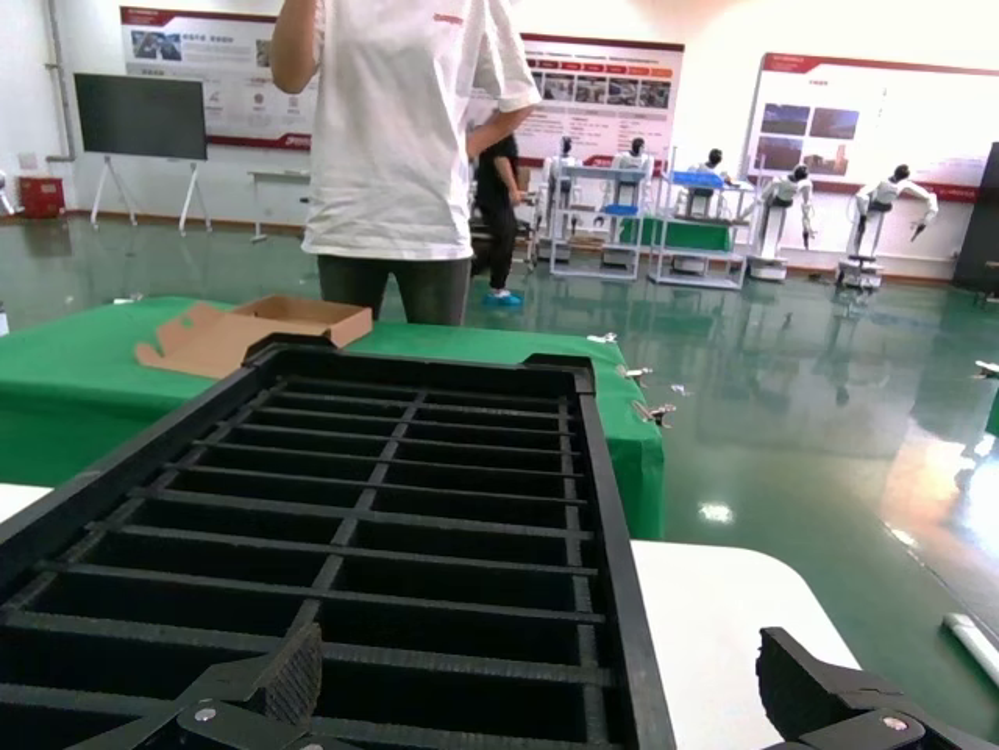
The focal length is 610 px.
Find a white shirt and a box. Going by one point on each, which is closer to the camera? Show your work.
White shirt: at (400, 63), depth ≈ 123.3 cm
Box: at (206, 342), depth ≈ 110.3 cm
Compare the depths: 110.3 < 123.3
Closer: box
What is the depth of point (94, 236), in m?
6.267
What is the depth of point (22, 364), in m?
0.980
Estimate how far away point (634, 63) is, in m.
6.283
